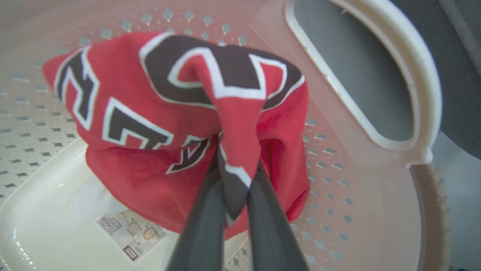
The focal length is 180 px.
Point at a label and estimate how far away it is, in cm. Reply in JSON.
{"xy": [136, 235], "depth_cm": 19.1}
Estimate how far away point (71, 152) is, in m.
0.174
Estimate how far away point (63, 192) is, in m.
0.178
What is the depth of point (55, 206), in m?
0.175
